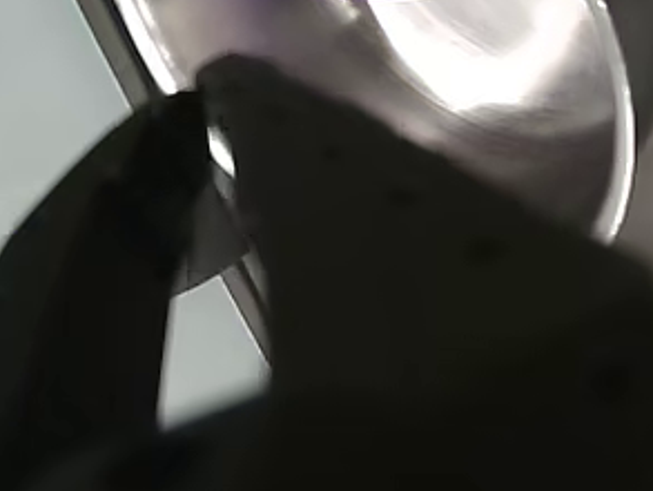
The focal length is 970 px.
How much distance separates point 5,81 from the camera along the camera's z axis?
545 millimetres

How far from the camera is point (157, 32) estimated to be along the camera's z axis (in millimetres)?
370

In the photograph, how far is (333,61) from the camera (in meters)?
0.401

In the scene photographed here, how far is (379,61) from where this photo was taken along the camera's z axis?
0.405m

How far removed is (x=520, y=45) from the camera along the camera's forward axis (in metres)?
0.365

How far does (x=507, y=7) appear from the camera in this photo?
35.9cm

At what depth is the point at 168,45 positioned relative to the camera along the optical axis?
0.373 metres

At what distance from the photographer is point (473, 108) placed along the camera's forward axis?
392mm
